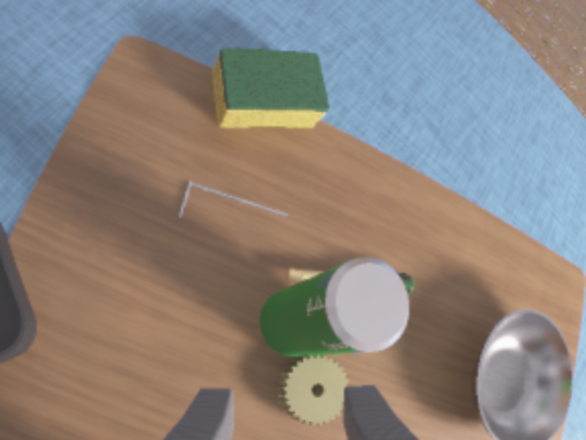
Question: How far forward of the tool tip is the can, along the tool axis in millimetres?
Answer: 120 mm

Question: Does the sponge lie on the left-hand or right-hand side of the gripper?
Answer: left

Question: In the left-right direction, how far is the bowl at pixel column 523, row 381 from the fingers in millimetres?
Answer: right: 243 mm

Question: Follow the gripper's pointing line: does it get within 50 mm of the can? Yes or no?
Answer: yes

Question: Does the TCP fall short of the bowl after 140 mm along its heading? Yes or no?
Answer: yes

